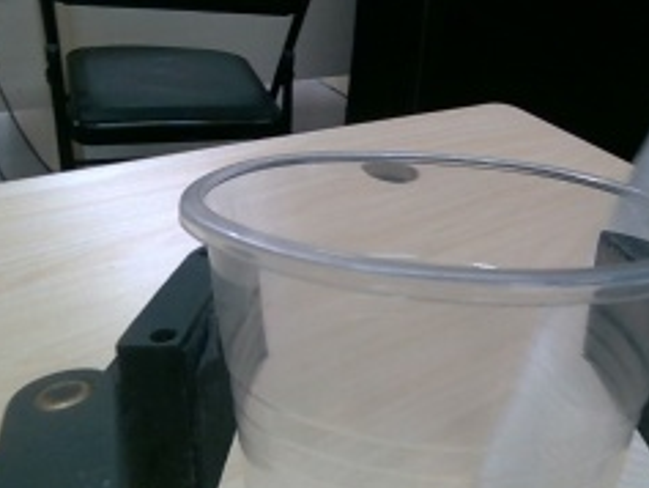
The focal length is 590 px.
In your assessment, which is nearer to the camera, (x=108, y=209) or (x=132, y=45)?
(x=108, y=209)

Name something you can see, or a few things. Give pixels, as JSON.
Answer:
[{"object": "single clear plastic cup", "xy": [444, 363]}]

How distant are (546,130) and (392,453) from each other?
24.64 inches

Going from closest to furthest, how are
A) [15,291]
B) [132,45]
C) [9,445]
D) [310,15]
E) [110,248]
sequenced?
[9,445] < [15,291] < [110,248] < [132,45] < [310,15]

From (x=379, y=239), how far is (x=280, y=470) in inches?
2.65

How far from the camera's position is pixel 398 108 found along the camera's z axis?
5.182 feet

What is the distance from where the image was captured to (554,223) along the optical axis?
114 mm

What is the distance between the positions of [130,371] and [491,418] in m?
0.041

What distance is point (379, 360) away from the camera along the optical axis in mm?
62

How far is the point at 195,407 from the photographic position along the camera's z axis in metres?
0.074

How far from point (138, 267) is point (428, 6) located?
1.308m

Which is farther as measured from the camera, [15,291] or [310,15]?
[310,15]

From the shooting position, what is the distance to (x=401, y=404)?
6.3cm

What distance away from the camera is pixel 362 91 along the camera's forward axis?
5.016 feet

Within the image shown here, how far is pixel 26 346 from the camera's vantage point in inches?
11.55

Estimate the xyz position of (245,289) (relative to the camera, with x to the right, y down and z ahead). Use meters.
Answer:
(-0.009, 0.005, 0.069)

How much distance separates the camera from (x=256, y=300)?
67 millimetres

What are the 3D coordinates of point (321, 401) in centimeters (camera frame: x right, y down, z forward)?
(0.0, 1.8, 6.6)
